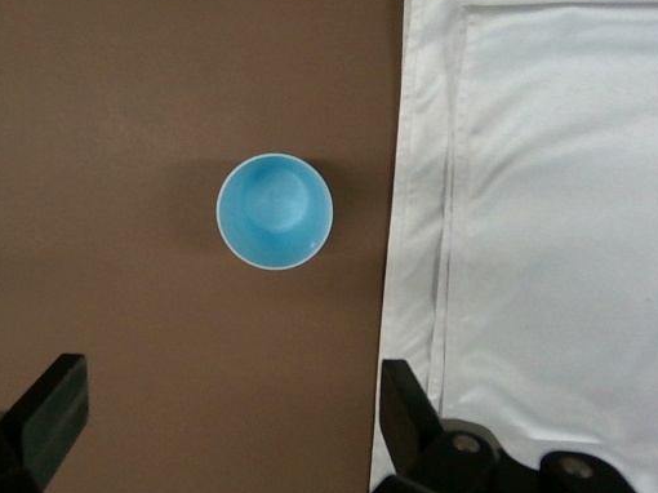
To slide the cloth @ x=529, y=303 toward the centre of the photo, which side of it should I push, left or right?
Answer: Right.
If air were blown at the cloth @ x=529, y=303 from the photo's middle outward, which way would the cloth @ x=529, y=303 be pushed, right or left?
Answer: Right.
